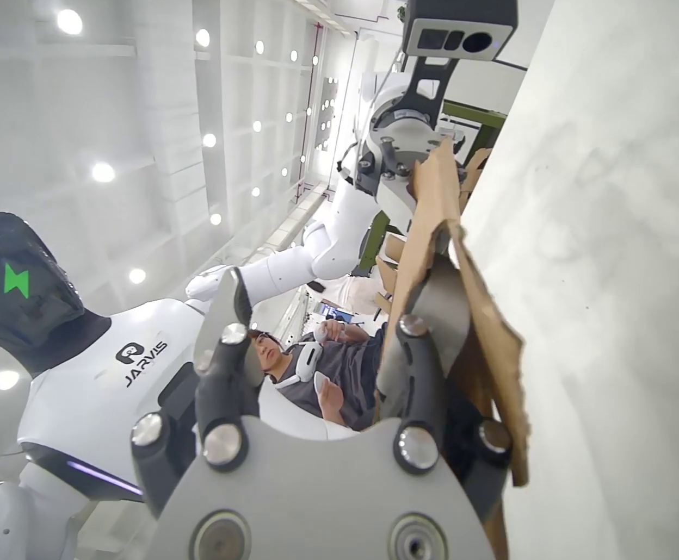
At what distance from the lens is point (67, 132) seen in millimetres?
2888

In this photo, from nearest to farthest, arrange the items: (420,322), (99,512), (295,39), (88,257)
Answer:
(420,322) < (99,512) < (88,257) < (295,39)

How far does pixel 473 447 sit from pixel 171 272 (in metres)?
5.88

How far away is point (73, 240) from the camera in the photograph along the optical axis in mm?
3406

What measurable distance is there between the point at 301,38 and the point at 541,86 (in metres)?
7.78

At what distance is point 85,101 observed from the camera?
9.602 ft

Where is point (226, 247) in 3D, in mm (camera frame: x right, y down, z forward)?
(-2715, -773, 5986)

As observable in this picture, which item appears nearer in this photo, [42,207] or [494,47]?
[494,47]

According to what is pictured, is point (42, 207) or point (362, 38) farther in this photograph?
point (362, 38)

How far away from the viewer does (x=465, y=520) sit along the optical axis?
0.163 ft

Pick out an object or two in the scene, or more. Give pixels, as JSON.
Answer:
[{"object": "cardboard layers", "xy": [433, 207]}]

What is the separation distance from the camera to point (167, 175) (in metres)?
4.23

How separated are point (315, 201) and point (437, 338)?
24.572 feet

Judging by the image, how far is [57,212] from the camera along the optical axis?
3.12m

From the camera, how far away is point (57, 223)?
10.379 feet

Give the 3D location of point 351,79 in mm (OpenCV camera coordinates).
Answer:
(288, -5068, 6096)

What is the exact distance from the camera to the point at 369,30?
5.41m

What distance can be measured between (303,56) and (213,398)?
821.1cm
